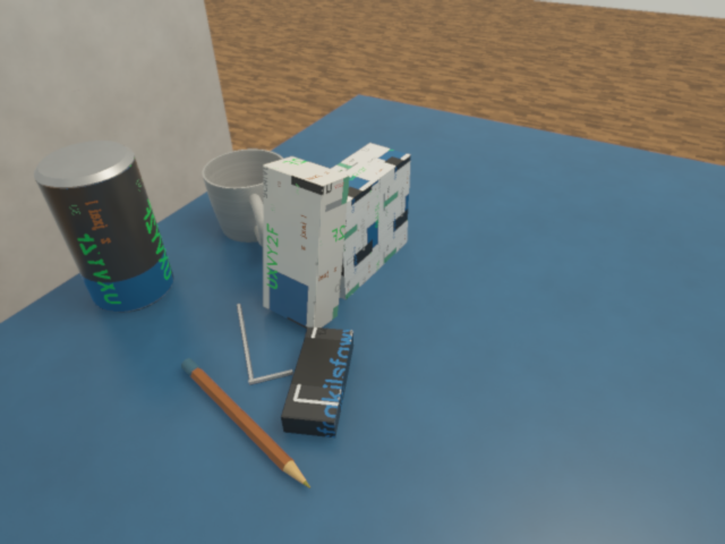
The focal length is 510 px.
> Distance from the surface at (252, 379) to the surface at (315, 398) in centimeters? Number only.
5.7
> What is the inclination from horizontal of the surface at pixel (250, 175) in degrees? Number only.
85
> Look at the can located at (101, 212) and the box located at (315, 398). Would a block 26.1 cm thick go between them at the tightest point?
No.
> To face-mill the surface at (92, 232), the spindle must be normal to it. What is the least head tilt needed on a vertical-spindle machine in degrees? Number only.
90
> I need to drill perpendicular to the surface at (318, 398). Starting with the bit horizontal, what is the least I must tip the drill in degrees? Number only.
90
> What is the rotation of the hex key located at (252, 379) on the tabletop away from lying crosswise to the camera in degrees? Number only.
73
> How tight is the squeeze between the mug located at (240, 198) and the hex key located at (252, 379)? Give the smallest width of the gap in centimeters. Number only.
5.7
